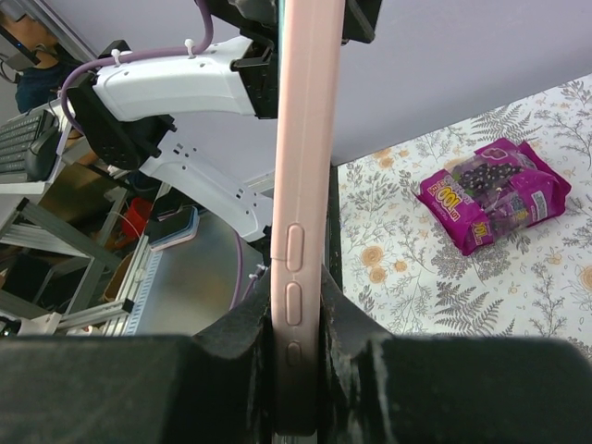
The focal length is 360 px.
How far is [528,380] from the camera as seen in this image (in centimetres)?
3.1

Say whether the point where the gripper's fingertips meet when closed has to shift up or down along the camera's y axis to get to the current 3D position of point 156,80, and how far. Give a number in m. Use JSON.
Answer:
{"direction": "up", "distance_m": 0.163}

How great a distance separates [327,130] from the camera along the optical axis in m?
0.077

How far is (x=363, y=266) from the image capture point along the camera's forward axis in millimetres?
613

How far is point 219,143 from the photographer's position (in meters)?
0.856

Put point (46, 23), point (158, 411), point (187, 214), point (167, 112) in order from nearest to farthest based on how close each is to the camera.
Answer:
point (158, 411) < point (167, 112) < point (46, 23) < point (187, 214)

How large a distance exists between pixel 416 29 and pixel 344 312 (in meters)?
0.683

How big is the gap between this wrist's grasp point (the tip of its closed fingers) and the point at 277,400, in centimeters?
6.1

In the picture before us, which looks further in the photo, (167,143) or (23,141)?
(23,141)

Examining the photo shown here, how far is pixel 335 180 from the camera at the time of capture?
78.0 cm

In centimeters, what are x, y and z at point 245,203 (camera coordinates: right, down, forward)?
(-7.9, -3.2, 52.8)

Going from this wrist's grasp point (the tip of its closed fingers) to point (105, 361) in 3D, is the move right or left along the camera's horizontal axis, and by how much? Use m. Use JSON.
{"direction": "left", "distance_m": 0.016}

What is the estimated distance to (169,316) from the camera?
0.775 metres

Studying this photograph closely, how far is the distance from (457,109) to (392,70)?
16.8 centimetres

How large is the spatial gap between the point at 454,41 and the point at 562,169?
0.293m

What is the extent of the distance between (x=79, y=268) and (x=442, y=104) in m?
2.433

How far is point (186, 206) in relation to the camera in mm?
950

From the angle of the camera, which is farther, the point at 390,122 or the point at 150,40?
the point at 390,122

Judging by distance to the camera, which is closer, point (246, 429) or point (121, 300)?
point (246, 429)

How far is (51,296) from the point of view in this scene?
232.0 cm

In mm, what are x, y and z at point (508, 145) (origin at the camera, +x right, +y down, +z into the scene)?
(309, -119, 531)

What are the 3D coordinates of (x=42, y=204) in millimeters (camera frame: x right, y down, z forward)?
(-1911, -156, 2658)

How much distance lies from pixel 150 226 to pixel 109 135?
0.620 m

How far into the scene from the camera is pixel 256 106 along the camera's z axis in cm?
33.8

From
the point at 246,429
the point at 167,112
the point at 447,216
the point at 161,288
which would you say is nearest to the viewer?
the point at 246,429

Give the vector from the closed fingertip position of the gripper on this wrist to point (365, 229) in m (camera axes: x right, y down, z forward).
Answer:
(0.122, -0.012, 0.508)

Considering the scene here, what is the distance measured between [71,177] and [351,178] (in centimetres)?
284.9
